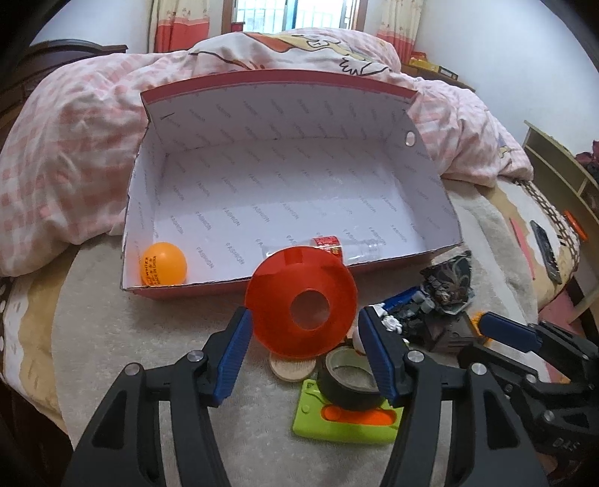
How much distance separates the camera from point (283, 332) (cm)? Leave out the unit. 12.6
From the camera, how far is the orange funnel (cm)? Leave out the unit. 12.6
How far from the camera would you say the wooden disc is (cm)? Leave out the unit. 13.4
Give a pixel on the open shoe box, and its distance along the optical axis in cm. (442, 210), 19.5cm
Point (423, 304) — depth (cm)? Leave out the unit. 14.6
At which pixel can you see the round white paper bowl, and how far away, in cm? not found
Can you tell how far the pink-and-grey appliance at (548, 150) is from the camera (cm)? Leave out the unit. no pink-and-grey appliance visible
